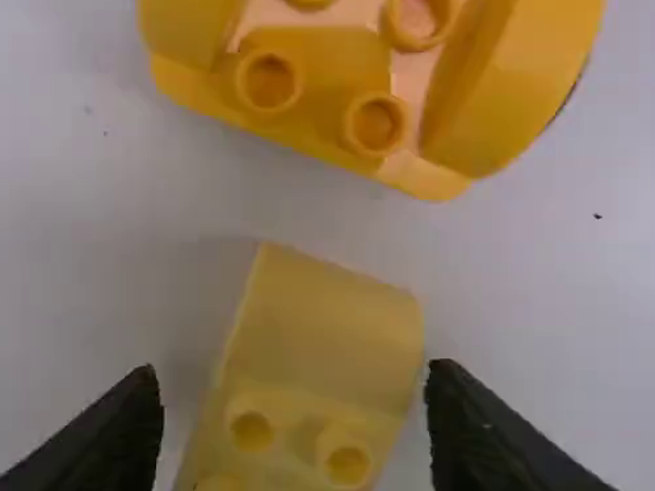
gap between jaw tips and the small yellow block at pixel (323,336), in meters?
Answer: 0.016 meters
